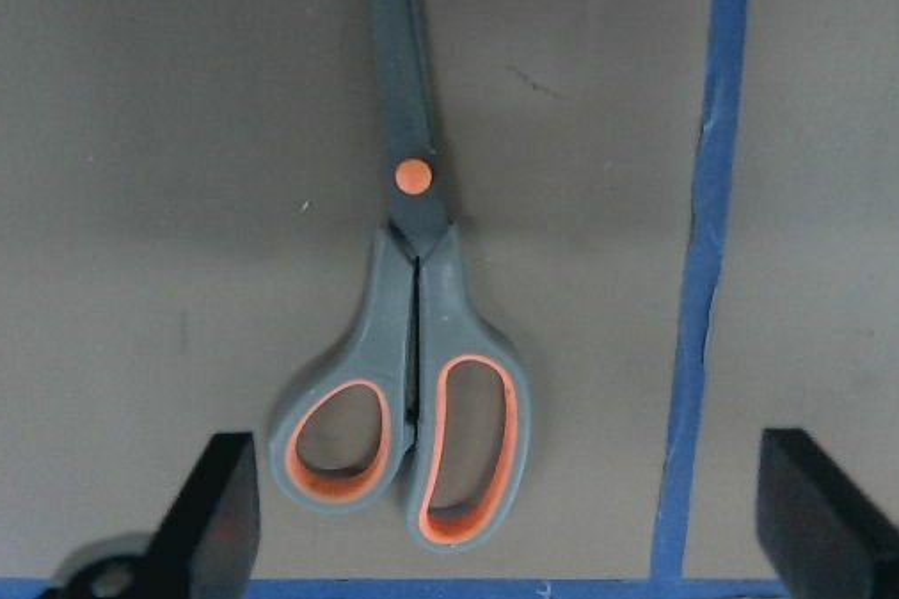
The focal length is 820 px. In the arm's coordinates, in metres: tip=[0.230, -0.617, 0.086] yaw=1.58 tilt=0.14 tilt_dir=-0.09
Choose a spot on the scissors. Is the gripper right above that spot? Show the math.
Scissors: pixel (420, 319)
Going straight down, the gripper lands at: (485, 348)
Offset right in the picture ~ -0.018 m
Offset up in the picture ~ 0.009 m
Picture right, in the arm's axes = (cos(yaw), sin(yaw)) = (cos(1.58), sin(1.58)) = (-0.009, 1.000)
Picture up, in the arm's axes = (-sin(yaw), cos(yaw)) = (-1.000, -0.009)
Move = offset right * picture right + offset up * picture up = -0.018 * (-0.009, 1.000) + 0.009 * (-1.000, -0.009) = (-0.009, -0.018) m
Goal = tip + move = (0.230, -0.617) + (-0.009, -0.018) = (0.221, -0.635) m
Distance to move = sqrt((-0.009)**2 + (-0.018)**2) = 0.02012 m
Lined up (within 0.02 m)? 0.02012 >= 0.02, so no
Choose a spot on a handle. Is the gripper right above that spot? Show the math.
Handle: pixel (372, 356)
Going straight down, the gripper lands at: (485, 348)
Offset right in the picture ~ -0.032 m
Offset up in the picture ~ -0.002 m
Picture right, in the arm's axes = (cos(yaw), sin(yaw)) = (cos(1.58), sin(1.58)) = (-0.009, 1.000)
Picture up, in the arm's axes = (-sin(yaw), cos(yaw)) = (-1.000, -0.009)
Move = offset right * picture right + offset up * picture up = -0.032 * (-0.009, 1.000) + (-0.002) * (-1.000, -0.009) = (0.002, -0.032) m
Goal = tip + move = (0.230, -0.617) + (0.002, -0.032) = (0.232, -0.649) m
Distance to move = sqrt(0.002**2 + (-0.032)**2) = 0.032 m
Lined up (within 0.02 m)? 0.032 >= 0.02, so no
